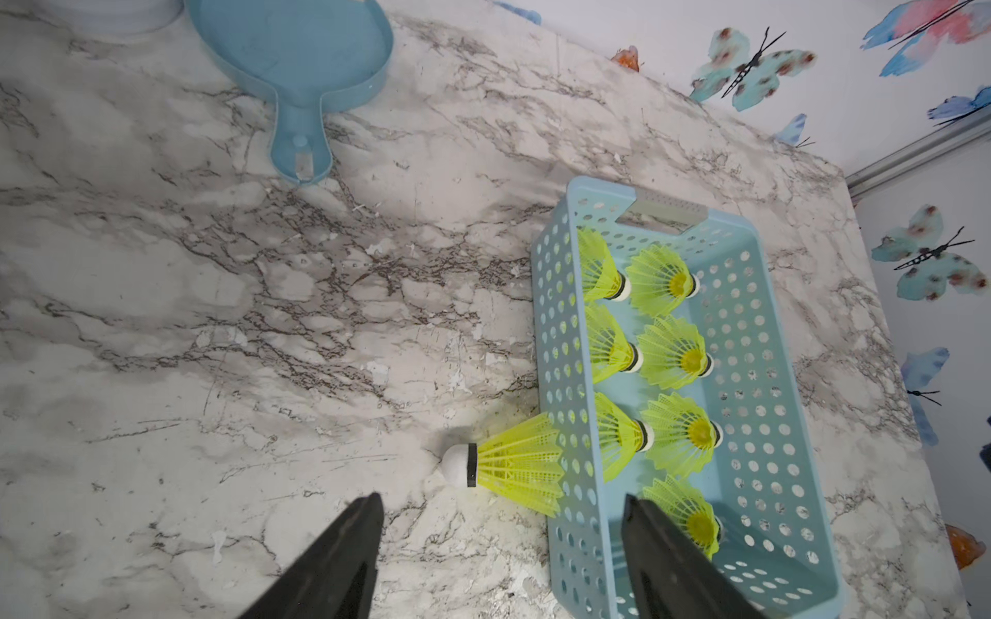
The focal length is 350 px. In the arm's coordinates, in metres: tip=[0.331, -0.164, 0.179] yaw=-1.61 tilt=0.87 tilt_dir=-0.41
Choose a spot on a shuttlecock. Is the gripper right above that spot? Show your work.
Shuttlecock: at (514, 465)
Spot straight below the gripper: (406, 468)
Gap right in the image ≈ 0.066 m
Gap up in the image ≈ 0.002 m
Image right, in the arm's axes = (cos(yaw), sin(yaw)) = (cos(-1.61), sin(-1.61)) = (-0.039, -0.999)
Image up, in the arm's axes = (-sin(yaw), cos(yaw)) = (0.999, -0.039)
Move = gap right × image right + gap up × image up = 0.066 × (-0.039, -0.999) + 0.002 × (0.999, -0.039) = (-0.001, -0.066) m
Target = tip + move = (0.331, -0.164) + (-0.001, -0.066) = (0.330, -0.230) m
Distance to move = √((-0.001)² + (-0.066)²) = 0.066 m
Lined up (within 0.02 m)? 0.066 ≥ 0.02, so no
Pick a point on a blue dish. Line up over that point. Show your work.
Blue dish: at (304, 52)
Spot straight below the gripper: (406, 468)
Gap right in the image ≈ -0.108 m
Gap up in the image ≈ 0.298 m
Image right, in the arm's axes = (cos(yaw), sin(yaw)) = (cos(-1.61), sin(-1.61)) = (-0.039, -0.999)
Image up, in the arm's axes = (-sin(yaw), cos(yaw)) = (0.999, -0.039)
Move = gap right × image right + gap up × image up = -0.108 × (-0.039, -0.999) + 0.298 × (0.999, -0.039) = (0.302, 0.096) m
Target = tip + move = (0.331, -0.164) + (0.302, 0.096) = (0.633, -0.068) m
Distance to move = √(0.302² + 0.096²) = 0.317 m
Lined up already (within 0.02 m)? 0.317 ≥ 0.02, so no
